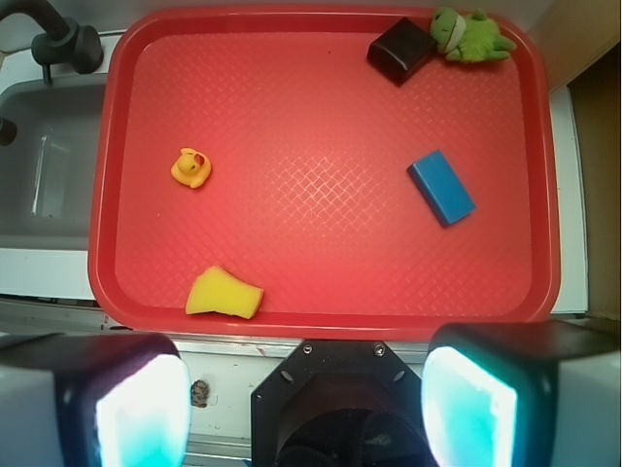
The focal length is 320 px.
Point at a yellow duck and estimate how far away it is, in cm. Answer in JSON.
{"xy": [190, 170], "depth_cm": 27.2}
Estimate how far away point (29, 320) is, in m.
0.291
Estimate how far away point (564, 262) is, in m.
0.281
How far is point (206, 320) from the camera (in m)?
0.268
